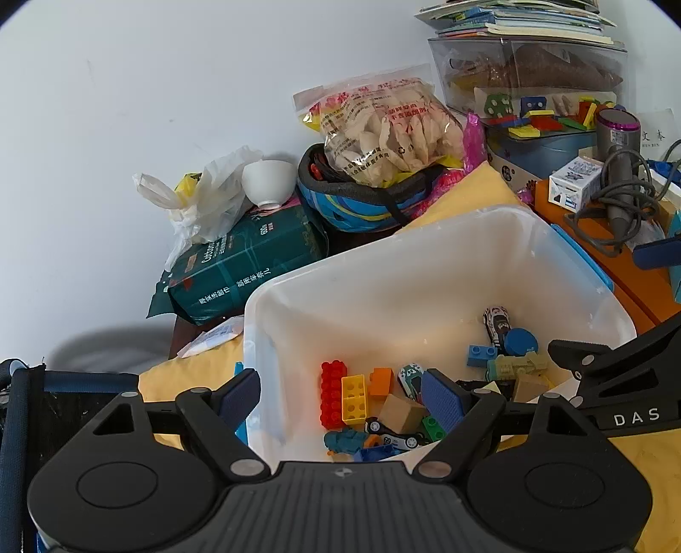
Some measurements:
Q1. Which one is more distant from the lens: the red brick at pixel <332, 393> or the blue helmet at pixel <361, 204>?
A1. blue helmet

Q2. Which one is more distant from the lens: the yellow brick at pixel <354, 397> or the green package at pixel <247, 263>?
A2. green package

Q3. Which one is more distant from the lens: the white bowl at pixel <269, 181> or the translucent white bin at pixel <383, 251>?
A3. white bowl

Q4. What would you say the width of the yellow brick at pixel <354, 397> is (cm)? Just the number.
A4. 2.6

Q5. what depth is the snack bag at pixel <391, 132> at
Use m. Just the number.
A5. 0.409

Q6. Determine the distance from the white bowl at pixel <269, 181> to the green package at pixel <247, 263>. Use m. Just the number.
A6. 0.139

